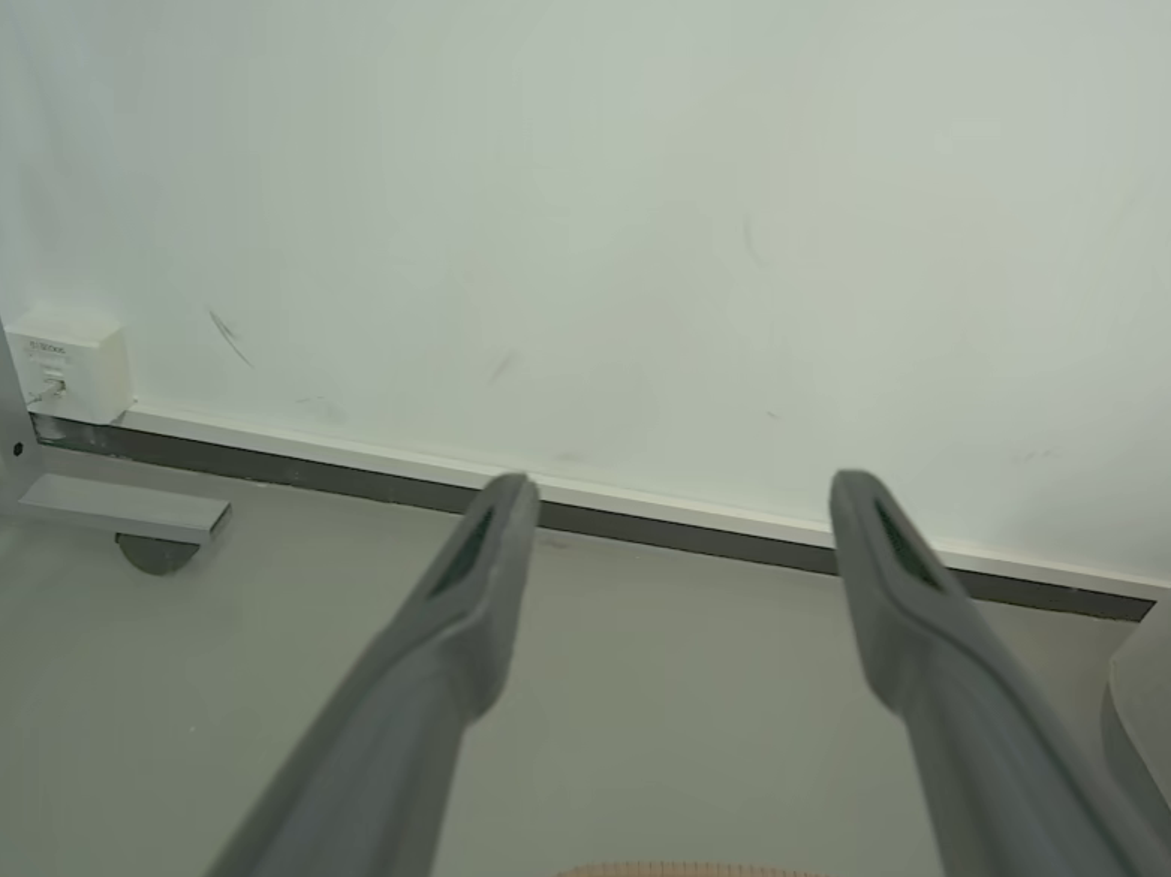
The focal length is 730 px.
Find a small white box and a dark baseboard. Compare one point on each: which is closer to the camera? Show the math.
Small white box: at (69, 346), depth: about 66.1 cm
Dark baseboard: at (122, 443), depth: about 75.0 cm
Compare the depths: 66.1 < 75.0
Closer: small white box
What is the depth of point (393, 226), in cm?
64.9
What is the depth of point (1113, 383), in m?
0.734
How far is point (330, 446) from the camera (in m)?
0.769
